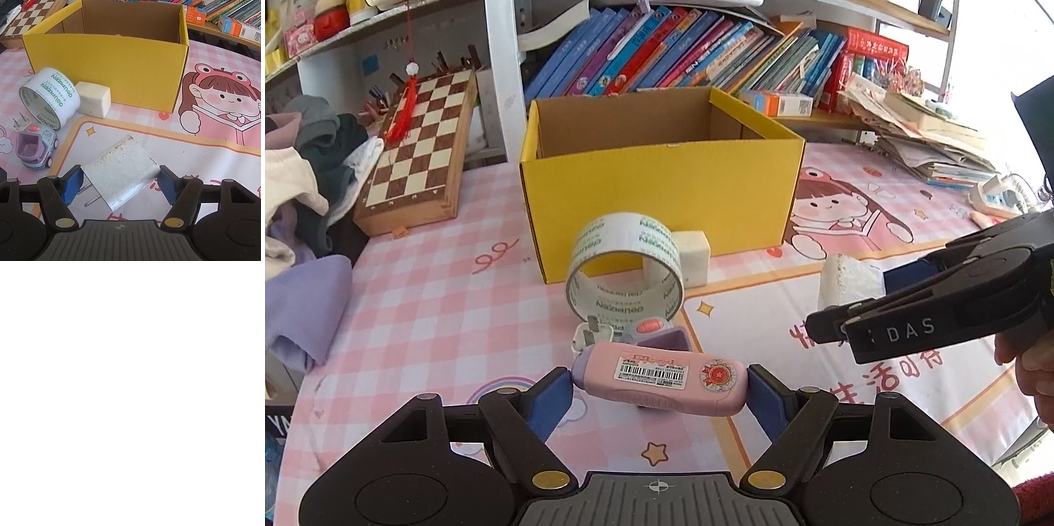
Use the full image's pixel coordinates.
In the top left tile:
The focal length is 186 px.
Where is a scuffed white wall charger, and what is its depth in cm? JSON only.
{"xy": [123, 170], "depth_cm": 12.9}
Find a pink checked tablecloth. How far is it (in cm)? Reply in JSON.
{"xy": [212, 64], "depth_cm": 37.8}
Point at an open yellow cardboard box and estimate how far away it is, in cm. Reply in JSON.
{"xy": [110, 66], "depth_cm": 24.2}
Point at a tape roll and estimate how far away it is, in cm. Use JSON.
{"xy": [49, 101], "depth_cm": 20.9}
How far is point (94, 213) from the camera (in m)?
0.19
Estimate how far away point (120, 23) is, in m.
0.39
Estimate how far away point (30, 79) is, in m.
0.23
